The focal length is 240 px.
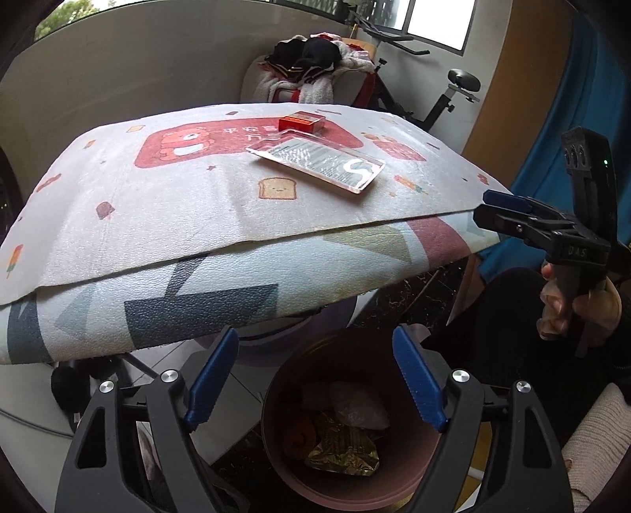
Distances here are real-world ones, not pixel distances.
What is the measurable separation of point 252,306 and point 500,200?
271mm

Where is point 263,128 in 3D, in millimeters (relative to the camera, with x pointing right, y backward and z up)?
(-89, -376, 236)

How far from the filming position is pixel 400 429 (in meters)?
0.32

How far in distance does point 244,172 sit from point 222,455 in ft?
1.96

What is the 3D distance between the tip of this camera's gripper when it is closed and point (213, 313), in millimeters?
72

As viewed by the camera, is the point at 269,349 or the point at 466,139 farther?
the point at 466,139

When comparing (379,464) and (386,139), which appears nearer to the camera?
(379,464)

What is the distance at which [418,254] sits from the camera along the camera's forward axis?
0.741ft

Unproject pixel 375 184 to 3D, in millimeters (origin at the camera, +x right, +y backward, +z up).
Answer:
(77, -288, 98)

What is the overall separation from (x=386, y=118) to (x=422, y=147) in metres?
0.23

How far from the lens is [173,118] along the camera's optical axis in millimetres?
396

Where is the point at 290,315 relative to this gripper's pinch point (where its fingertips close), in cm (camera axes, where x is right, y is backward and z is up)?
(-1.7, -4.3, -0.4)

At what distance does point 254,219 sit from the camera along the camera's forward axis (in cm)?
21.0

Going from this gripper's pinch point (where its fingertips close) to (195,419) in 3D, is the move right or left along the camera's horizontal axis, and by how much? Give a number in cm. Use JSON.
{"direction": "left", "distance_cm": 3.8}

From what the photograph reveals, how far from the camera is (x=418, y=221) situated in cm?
25.6

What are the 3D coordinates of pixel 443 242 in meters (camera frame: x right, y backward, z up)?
(0.146, -0.245, 0.022)

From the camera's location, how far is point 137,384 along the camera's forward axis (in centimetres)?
46.2

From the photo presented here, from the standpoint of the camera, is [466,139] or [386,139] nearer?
[386,139]

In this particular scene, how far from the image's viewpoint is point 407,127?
1.884ft

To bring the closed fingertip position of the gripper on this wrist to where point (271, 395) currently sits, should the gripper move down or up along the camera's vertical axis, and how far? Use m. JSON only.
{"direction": "down", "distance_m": 0.123}

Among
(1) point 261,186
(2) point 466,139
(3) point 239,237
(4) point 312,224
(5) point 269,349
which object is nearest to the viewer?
(3) point 239,237

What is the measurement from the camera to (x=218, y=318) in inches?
6.05

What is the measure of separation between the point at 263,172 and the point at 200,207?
9.1cm

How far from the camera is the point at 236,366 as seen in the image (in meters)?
0.58

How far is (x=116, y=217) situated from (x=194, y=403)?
0.22 meters

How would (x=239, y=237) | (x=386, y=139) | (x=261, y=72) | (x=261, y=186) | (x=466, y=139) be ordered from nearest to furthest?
1. (x=239, y=237)
2. (x=261, y=186)
3. (x=386, y=139)
4. (x=261, y=72)
5. (x=466, y=139)

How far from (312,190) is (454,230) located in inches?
7.10
